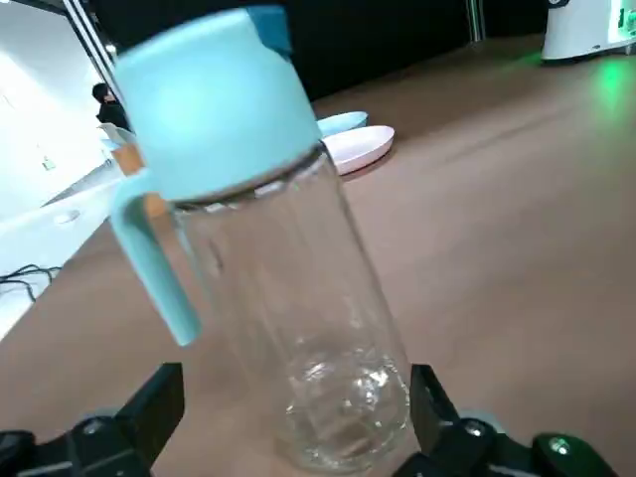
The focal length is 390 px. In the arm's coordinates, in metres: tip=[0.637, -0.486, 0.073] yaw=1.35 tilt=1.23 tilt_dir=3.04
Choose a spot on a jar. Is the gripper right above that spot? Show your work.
Jar: at (297, 328)
Spot straight below the gripper: (299, 368)
Offset right in the image ≈ 0.005 m
Offset up in the image ≈ 0.003 m
Image right, in the arm's axes = (cos(yaw), sin(yaw)) = (cos(1.35), sin(1.35)) = (0.219, 0.976)
Image up, in the arm's axes = (-sin(yaw), cos(yaw)) = (-0.976, 0.219)
Move = offset right × image right + offset up × image up = 0.005 × (0.219, 0.976) + 0.003 × (-0.976, 0.219) = (-0.002, 0.006) m
Goal = tip + move = (0.637, -0.486) + (-0.002, 0.006) = (0.635, -0.480) m
Length of the move = √((-0.002)² + 0.006²) = 0.006 m
Lined up (within 0.02 m)? 0.006 < 0.02, so yes
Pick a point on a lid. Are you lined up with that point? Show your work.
Lid: at (215, 99)
Spot straight below the gripper: (299, 368)
Offset right in the image ≈ 0.010 m, ignoring height (the point only appears left of the landing spot because of the viewpoint)
Offset up in the image ≈ 0.011 m
Image right, in the arm's axes = (cos(yaw), sin(yaw)) = (cos(1.35), sin(1.35)) = (0.219, 0.976)
Image up, in the arm's axes = (-sin(yaw), cos(yaw)) = (-0.976, 0.219)
Move = offset right × image right + offset up × image up = 0.010 × (0.219, 0.976) + 0.011 × (-0.976, 0.219) = (-0.009, 0.012) m
Goal = tip + move = (0.637, -0.486) + (-0.009, 0.012) = (0.628, -0.474) m
Length of the move = √((-0.009)² + 0.012²) = 0.015 m
Lined up (within 0.02 m)? 0.015 < 0.02, so yes
